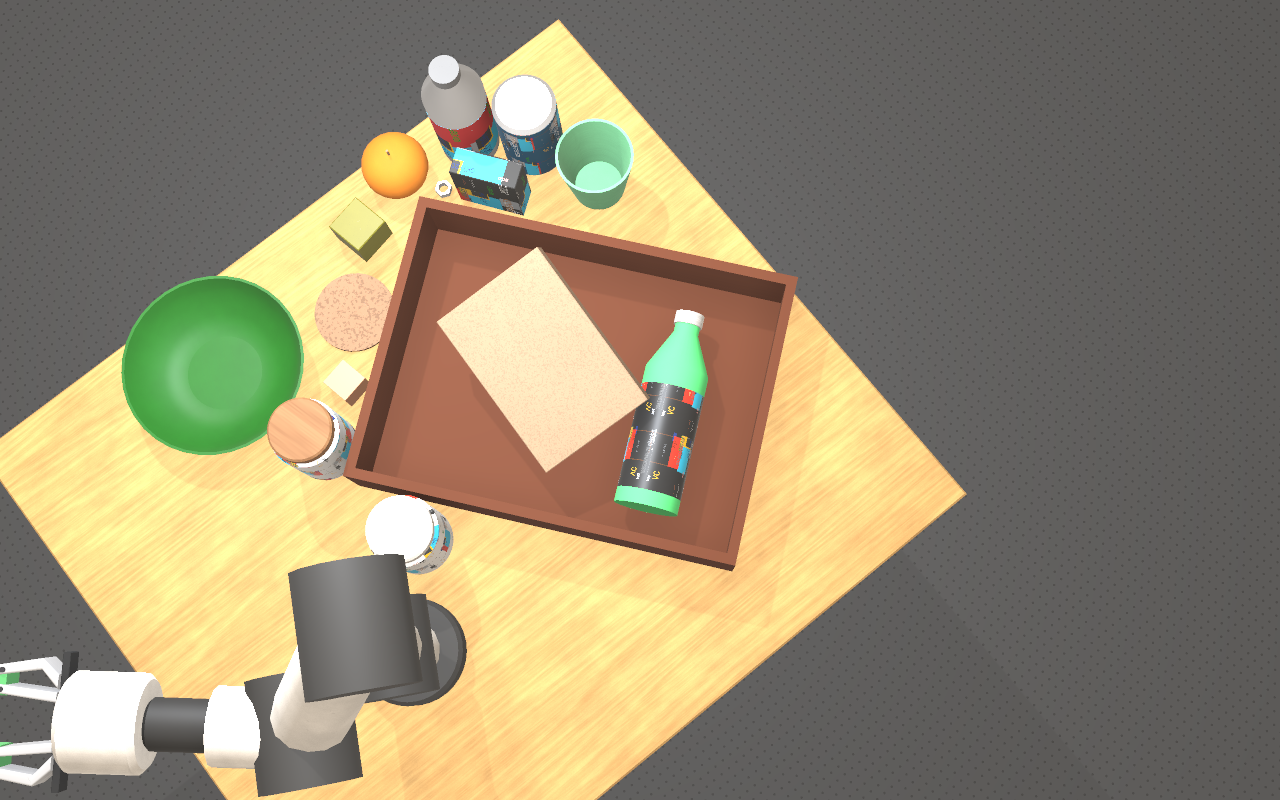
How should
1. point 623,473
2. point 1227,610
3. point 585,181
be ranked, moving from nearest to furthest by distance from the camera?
point 623,473 < point 585,181 < point 1227,610

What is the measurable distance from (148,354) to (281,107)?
0.930 m

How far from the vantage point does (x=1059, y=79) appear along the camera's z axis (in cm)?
226.8

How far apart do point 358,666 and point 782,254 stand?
1.416 metres

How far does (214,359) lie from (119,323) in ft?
2.730

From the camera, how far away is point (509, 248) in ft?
4.946

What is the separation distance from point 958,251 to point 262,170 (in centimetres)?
113.1

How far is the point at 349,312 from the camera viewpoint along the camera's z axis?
1497 mm

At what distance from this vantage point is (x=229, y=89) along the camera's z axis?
7.554ft

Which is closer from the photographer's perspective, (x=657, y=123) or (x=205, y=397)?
(x=205, y=397)

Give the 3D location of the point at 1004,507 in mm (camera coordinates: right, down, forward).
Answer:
(558, 165, 2135)

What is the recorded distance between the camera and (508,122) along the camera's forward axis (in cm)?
140.9

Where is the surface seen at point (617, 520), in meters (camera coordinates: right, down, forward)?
(-0.023, 0.125, 1.447)

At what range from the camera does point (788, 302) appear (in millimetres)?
1414

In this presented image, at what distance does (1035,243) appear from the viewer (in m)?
2.215

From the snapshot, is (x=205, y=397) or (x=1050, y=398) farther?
(x=1050, y=398)

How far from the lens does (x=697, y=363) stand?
142.2 cm
